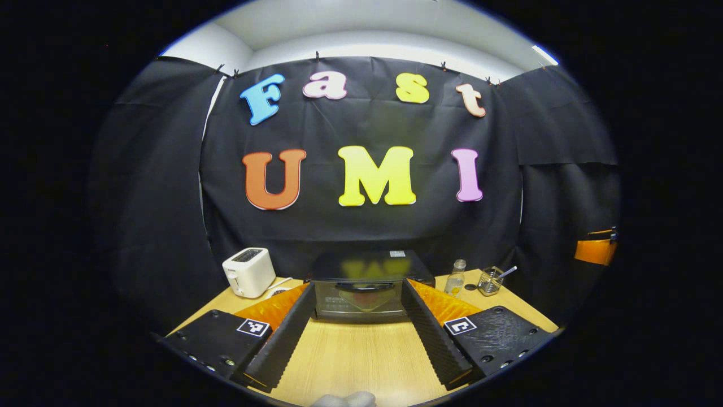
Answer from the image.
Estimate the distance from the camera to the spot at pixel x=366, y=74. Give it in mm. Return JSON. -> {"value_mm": 697}
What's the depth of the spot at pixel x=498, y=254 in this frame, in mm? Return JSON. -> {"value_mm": 726}
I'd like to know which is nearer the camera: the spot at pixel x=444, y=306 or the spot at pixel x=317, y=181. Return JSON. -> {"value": "spot at pixel x=444, y=306"}
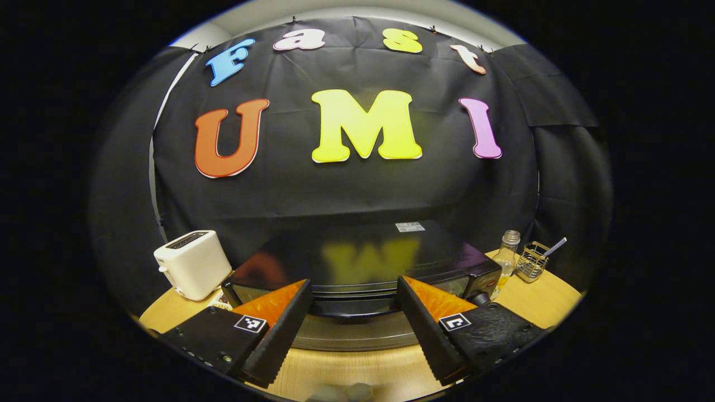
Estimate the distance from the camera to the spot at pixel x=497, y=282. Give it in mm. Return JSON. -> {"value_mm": 135}
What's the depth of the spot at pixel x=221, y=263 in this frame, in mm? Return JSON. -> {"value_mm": 361}
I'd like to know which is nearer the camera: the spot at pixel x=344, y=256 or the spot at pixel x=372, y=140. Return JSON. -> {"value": "spot at pixel x=344, y=256"}
